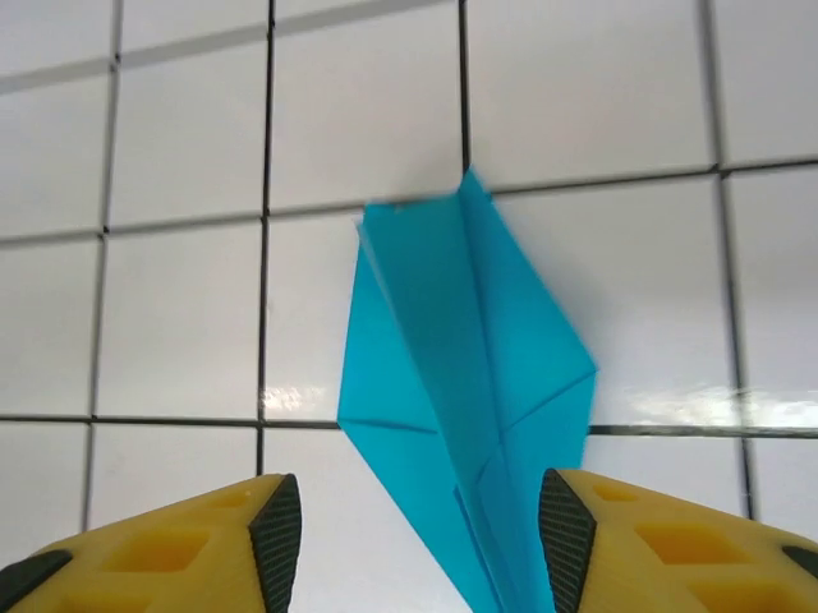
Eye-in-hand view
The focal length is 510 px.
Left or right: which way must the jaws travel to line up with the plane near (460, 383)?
Pretty sure it's right.
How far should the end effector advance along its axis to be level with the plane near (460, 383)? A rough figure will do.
I'd say 4 inches.
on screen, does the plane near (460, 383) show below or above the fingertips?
In the shot, the plane near (460, 383) is above the fingertips.
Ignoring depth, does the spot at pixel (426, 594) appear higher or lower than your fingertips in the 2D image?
In the 2D image, the spot at pixel (426, 594) appears lower than the fingertips.
